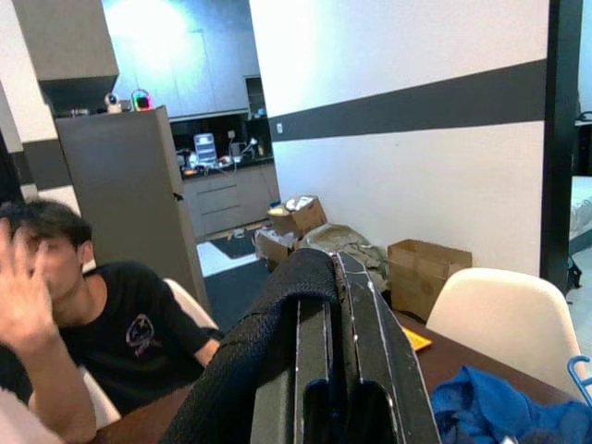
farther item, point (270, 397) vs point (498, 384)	Point (498, 384)
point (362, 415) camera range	2.5 in
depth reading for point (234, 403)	2.6 in
